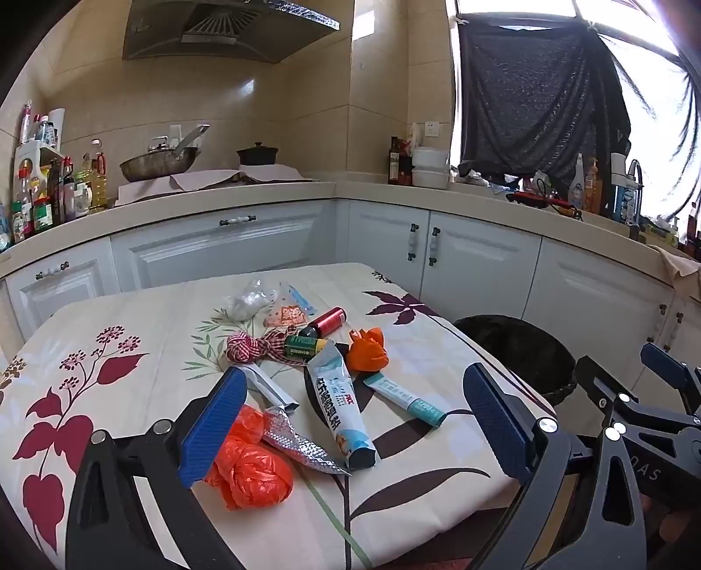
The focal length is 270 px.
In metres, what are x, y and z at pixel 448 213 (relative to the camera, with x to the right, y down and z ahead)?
(0.270, -0.233, 0.714)

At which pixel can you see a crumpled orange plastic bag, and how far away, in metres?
[251, 464], 0.129 metres

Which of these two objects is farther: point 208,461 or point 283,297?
point 283,297

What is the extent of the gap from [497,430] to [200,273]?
815mm

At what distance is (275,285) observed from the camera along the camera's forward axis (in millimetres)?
479

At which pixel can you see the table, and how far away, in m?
(130, 316), 0.339 m

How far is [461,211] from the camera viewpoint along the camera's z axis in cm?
67.0

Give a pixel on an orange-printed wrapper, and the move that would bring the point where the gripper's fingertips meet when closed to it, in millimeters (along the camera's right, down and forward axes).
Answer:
[290,311], offset (-90, -12, 241)

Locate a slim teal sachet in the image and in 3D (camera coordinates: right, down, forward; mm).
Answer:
[407,401], at (47, 95, 223)

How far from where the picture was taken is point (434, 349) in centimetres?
31.4

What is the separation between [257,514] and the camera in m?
0.125

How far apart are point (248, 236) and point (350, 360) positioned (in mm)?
667

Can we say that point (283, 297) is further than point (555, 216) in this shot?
No

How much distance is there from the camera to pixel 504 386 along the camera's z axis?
0.248 meters

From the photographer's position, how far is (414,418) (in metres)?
0.217

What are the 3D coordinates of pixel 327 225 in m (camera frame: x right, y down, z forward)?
(-0.102, -0.266, 1.015)

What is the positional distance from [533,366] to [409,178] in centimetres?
101.4

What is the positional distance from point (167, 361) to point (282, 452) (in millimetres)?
191

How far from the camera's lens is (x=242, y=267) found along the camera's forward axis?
0.810 meters

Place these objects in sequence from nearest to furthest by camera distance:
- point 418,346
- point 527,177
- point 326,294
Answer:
1. point 418,346
2. point 326,294
3. point 527,177

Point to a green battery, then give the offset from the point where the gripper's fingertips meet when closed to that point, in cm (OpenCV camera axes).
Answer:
(305, 344), offset (-5.3, 1.9, 15.3)

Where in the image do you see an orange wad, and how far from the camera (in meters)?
(368, 351), 0.257 meters

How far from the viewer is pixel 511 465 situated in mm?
63
